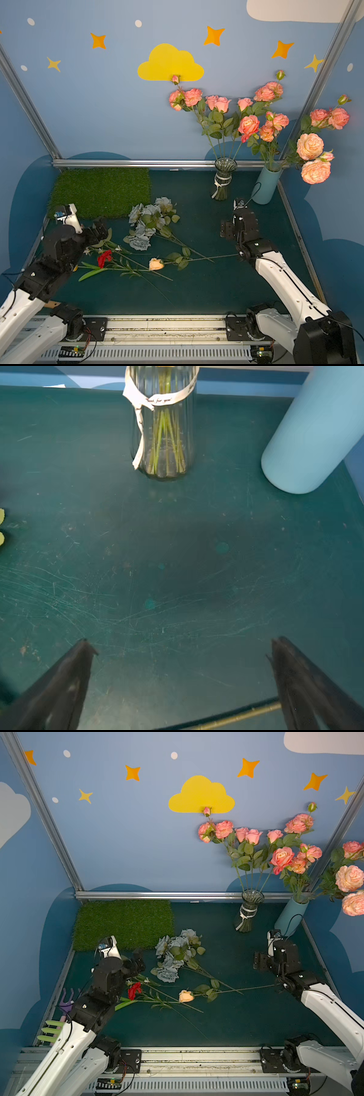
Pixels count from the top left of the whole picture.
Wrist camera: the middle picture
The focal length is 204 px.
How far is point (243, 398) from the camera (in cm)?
43.6
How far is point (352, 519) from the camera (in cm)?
32.1
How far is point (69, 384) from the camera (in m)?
0.42
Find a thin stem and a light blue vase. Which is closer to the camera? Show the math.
Thin stem: at (244, 716), depth ≈ 21.1 cm
Light blue vase: at (321, 429), depth ≈ 24.3 cm
Compare the depths: 21.1 < 24.3
Closer: thin stem
